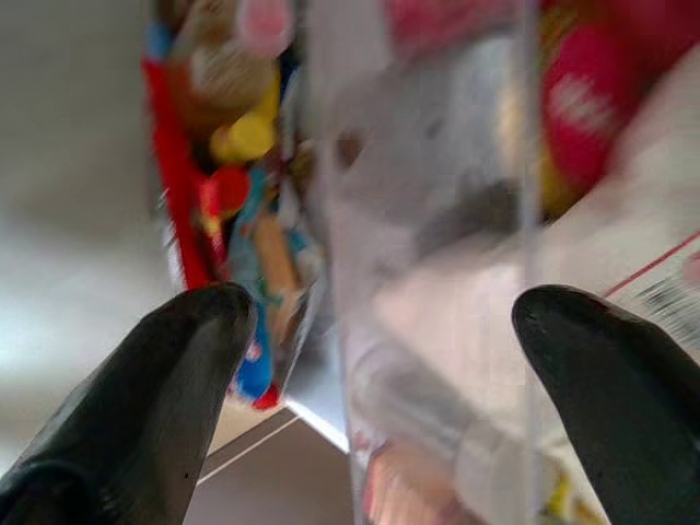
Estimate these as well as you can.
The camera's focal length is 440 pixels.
**Say how much deeper the point at x=225, y=450 sits than the point at x=632, y=326.**
around 27.5 inches

**What's the depth to the point at x=156, y=361?**
around 2.5 inches

**How far is the point at x=158, y=338 from where the picture was taken?**
around 2.7 inches

**Is the point at x=618, y=331 at less than 1 inch from the camera? (yes/no)**
no

**Please tell me the depth of the point at x=561, y=305 as seen from the camera.**
around 3.5 inches

**Report the depth value at the point at x=174, y=363.**
around 2.6 inches

